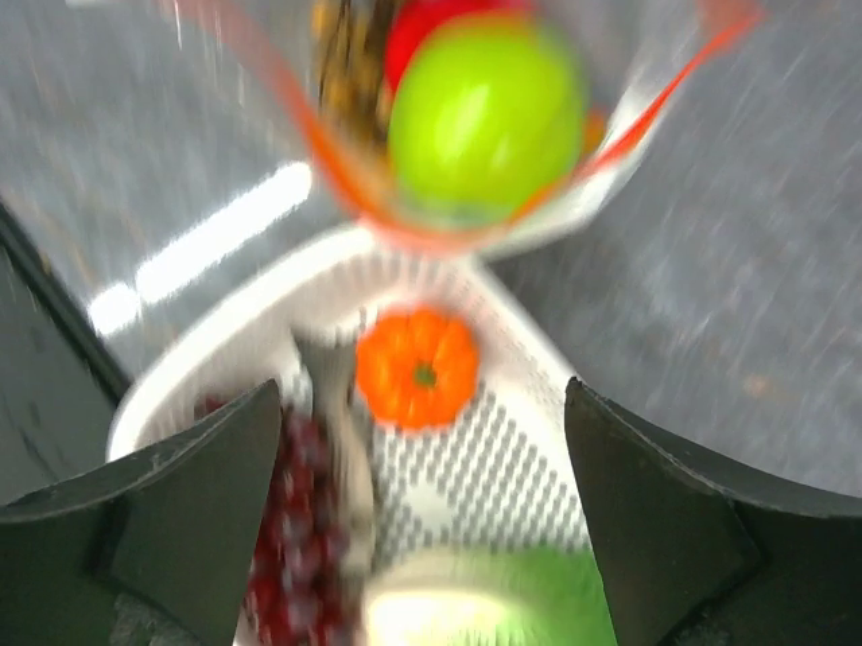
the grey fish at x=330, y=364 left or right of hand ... left
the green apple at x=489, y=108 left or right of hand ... right
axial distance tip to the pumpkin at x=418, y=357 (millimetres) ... 106
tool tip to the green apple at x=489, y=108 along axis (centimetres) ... 9.4
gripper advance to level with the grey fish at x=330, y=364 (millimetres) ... 128
